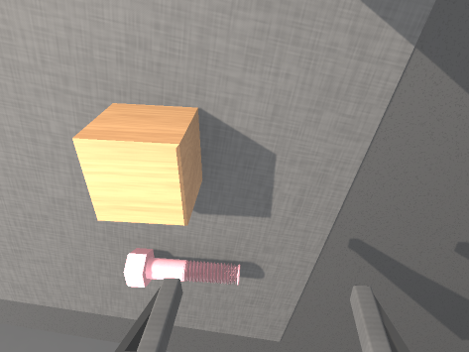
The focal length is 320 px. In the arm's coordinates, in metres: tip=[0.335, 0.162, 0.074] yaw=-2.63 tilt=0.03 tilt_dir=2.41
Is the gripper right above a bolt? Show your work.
Bolt: pixel (183, 270)
Going straight down, the gripper lands at: (267, 161)
Offset right in the picture ≈ -0.059 m
Offset up in the picture ≈ -0.083 m
Picture right, in the arm's axes = (cos(yaw), sin(yaw)) = (cos(-2.63), sin(-2.63)) = (-0.872, -0.490)
Picture up, in the arm's axes = (-sin(yaw), cos(yaw)) = (0.490, -0.872)
Move = offset right × picture right + offset up × picture up = -0.059 × (-0.872, -0.490) + (-0.083) × (0.490, -0.872) = (0.011, 0.101) m
Goal = tip + move = (0.335, 0.162) + (0.011, 0.101) = (0.346, 0.263) m
Distance to move = √(0.011² + 0.101²) = 0.102 m
Lined up (within 0.02 m)? 0.102 ≥ 0.02, so no
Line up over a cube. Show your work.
Cube: pixel (142, 163)
Going straight down, the gripper lands at: (267, 161)
Offset right in the picture ≈ -0.057 m
Offset up in the picture ≈ 0.024 m
Picture right, in the arm's axes = (cos(yaw), sin(yaw)) = (cos(-2.63), sin(-2.63)) = (-0.872, -0.490)
Picture up, in the arm's axes = (-sin(yaw), cos(yaw)) = (0.490, -0.872)
Move = offset right × picture right + offset up × picture up = -0.057 × (-0.872, -0.490) + 0.024 × (0.490, -0.872) = (0.061, 0.007) m
Goal = tip + move = (0.335, 0.162) + (0.061, 0.007) = (0.396, 0.169) m
Distance to move = √(0.061² + 0.007²) = 0.061 m
Lined up before moving (within 0.02 m)? 0.061 ≥ 0.02, so no
